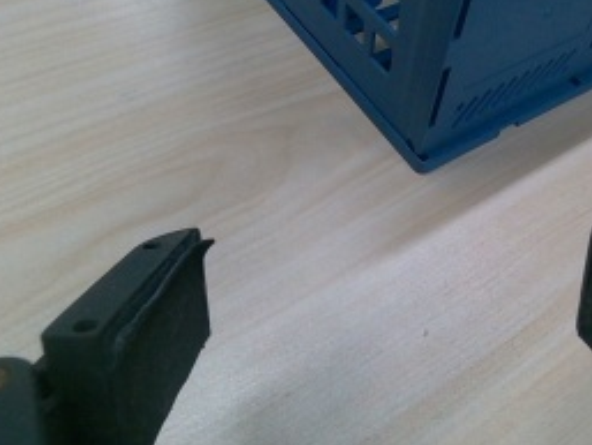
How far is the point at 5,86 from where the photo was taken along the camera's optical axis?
208 mm

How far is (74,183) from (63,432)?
0.425 feet

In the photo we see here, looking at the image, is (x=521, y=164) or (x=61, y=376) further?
(x=521, y=164)

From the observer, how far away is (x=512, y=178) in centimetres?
18.1

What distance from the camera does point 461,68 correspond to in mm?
151

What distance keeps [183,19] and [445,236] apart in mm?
152

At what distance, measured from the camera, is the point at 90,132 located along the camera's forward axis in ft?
0.640

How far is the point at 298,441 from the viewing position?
13.7 centimetres

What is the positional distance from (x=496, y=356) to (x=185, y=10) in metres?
0.196

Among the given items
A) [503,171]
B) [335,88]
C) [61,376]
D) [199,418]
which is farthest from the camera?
[335,88]

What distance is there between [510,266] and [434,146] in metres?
0.051

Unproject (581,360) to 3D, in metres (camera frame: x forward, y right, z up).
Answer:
(0.145, 0.088, -0.043)

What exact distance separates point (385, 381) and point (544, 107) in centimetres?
12.8

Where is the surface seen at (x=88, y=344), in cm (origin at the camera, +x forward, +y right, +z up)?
(6.6, -2.6, -1.6)

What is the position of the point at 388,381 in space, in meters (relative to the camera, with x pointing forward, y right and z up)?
(0.144, 0.027, -0.047)

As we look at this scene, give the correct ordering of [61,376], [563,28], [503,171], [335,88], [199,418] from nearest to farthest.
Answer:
[61,376] < [199,418] < [563,28] < [503,171] < [335,88]

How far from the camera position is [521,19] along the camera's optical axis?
0.478 ft

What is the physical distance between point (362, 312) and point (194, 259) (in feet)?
0.251

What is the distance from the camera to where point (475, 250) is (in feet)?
0.544

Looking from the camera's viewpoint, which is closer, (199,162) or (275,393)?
(275,393)

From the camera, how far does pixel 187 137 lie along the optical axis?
0.634ft

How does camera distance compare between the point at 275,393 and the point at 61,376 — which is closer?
the point at 61,376

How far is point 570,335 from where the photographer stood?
0.489 feet
